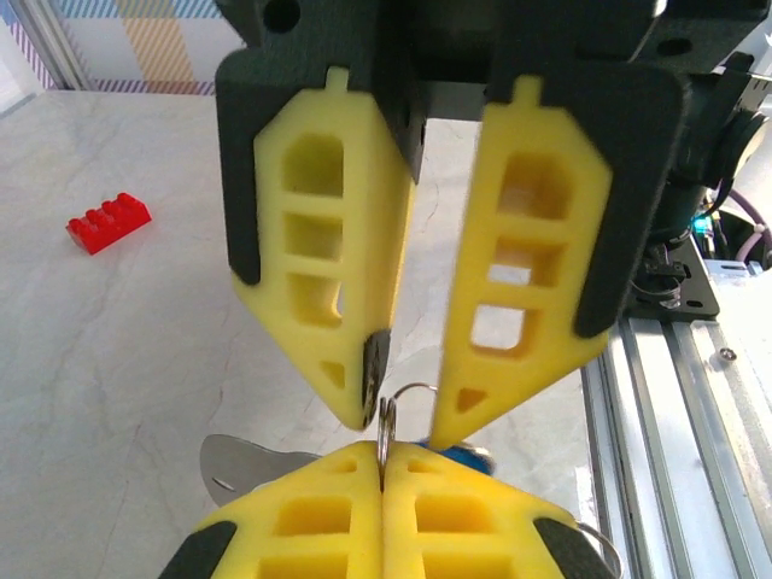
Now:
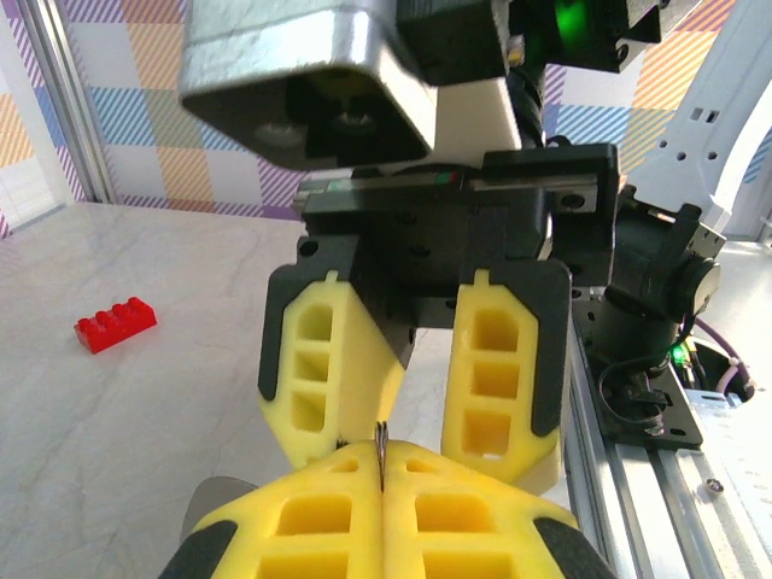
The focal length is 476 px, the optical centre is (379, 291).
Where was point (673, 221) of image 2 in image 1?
[720, 74]
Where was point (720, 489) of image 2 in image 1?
[733, 357]
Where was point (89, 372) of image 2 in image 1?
[90, 273]
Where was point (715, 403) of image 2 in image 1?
[735, 272]
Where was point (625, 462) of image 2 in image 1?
[638, 335]
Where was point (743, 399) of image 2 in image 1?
[765, 267]
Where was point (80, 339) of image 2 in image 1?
[74, 240]
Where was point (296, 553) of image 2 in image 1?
on the gripper
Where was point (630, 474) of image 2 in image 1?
[642, 347]
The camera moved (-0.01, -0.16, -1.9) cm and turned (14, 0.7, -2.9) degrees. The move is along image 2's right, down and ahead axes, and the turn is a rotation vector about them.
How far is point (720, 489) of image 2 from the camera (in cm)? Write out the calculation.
Match in image 1: (733, 357)
Lens distortion: small
Without the rotation = (733, 357) rotated by (-14, -0.7, 2.9) degrees = (742, 501)
Shift in x = 742 − 720 = 22 px
Pixels from centre = 742 − 379 = 363 px
Depth = (focal length × move right − pixels from centre × move ahead) ÷ shift = (476 × (-0.01) − 363 × (-1.9)) ÷ 22 = (-4.76 − (-689.7)) ÷ 22 = 684.94 ÷ 22 = 31.1 cm
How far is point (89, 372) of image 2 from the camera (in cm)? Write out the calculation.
Match in image 1: (90, 273)
Lens distortion: small
Without the rotation = (90, 273) rotated by (-14, -0.7, 2.9) degrees = (75, 376)
Shift in x = 75 − 89 = -14 px
Pixels from centre = 75 − 379 = -304 px
Depth = (focal length × move right − pixels from centre × move ahead) ÷ shift = (476 × (-0.01) − (-304) × (-1.9)) ÷ (-14) = (-4.76 − 577.6) ÷ (-14) = -582.36 ÷ (-14) = 41.6 cm
